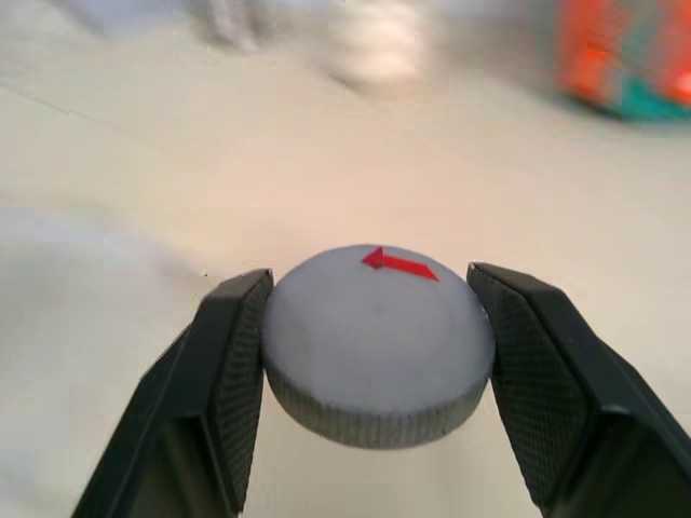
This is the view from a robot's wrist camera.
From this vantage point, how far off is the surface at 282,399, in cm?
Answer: About 7.8 cm
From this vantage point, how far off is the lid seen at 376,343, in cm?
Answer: About 7.6 cm
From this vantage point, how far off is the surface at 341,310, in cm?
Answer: About 8.2 cm
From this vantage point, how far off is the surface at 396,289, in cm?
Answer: About 8.7 cm
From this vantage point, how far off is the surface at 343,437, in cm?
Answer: About 7.1 cm
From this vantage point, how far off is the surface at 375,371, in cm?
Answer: About 7.2 cm
